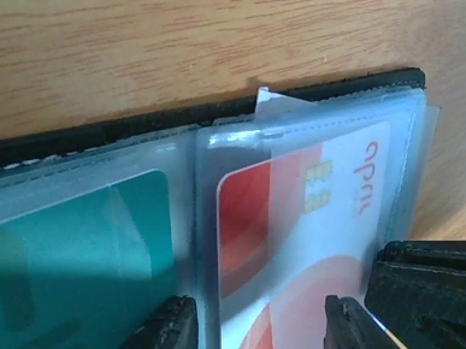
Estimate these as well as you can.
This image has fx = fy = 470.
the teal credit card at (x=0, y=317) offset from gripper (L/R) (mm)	left by 38
